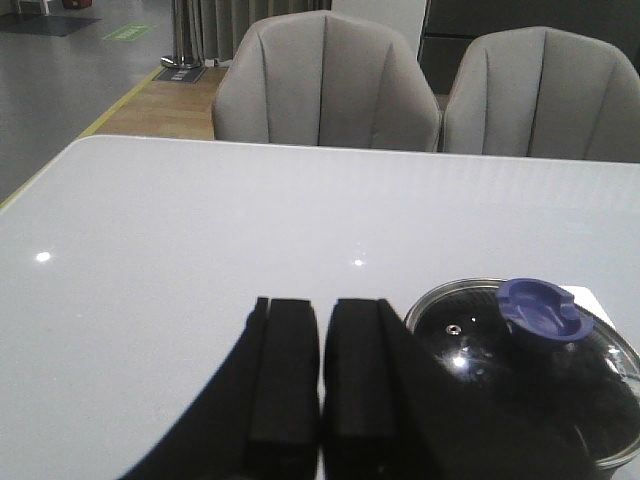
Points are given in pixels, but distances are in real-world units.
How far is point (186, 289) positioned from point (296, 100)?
68.5 centimetres

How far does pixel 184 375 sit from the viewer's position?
43.0 centimetres

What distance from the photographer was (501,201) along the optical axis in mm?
747

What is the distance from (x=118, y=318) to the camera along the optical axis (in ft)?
1.586

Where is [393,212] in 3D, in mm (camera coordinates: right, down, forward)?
(103, -7, 698)

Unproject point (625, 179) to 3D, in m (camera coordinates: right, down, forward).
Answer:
(0.518, -0.065, 0.841)

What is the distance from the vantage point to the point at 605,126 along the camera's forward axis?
1102 mm

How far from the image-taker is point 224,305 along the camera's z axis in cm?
50.9

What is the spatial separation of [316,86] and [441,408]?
3.607 feet

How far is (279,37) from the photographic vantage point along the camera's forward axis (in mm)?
1067

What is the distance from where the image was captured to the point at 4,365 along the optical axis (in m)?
0.426

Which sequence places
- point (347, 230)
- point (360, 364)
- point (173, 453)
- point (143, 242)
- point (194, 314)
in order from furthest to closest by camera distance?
1. point (347, 230)
2. point (143, 242)
3. point (194, 314)
4. point (360, 364)
5. point (173, 453)

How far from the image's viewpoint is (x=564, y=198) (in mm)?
766

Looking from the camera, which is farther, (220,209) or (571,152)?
(571,152)

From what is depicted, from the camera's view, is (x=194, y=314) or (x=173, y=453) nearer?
(x=173, y=453)

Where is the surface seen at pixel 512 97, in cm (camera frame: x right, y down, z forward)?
(43.9, -27.6, 113.1)

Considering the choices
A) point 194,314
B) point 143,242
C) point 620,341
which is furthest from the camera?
point 143,242

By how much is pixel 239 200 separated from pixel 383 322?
60.8 cm

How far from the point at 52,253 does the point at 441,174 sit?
0.576 meters

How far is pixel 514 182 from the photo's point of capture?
803 mm

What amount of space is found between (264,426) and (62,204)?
65.3cm

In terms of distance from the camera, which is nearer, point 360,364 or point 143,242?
point 360,364
